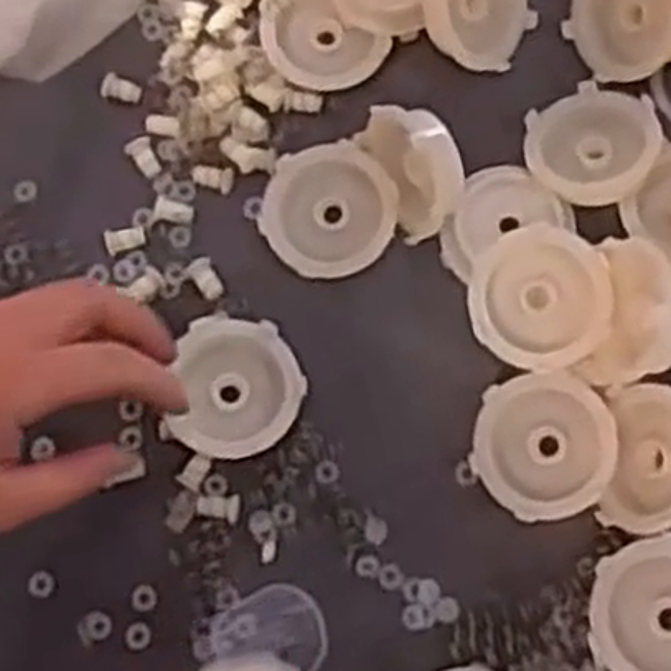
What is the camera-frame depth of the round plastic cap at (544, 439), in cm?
48.3
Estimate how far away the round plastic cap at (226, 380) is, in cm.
48.9
